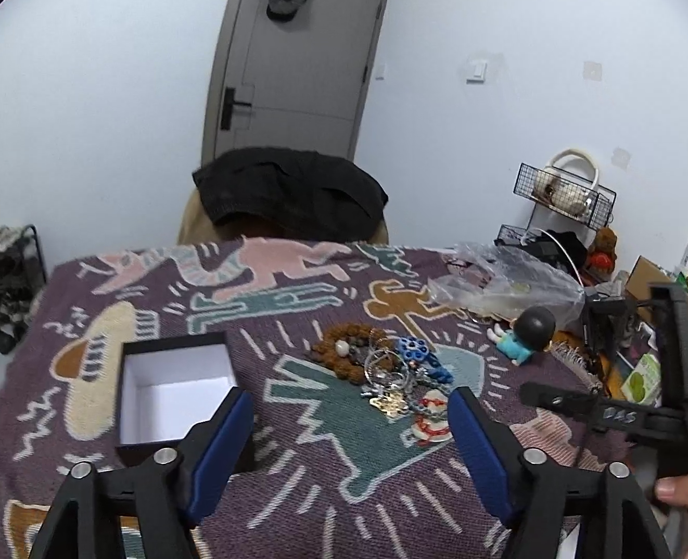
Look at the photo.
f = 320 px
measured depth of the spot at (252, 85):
138.5 centimetres
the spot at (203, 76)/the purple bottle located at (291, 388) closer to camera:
No purple bottle visible
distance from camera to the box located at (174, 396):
26.1 centimetres
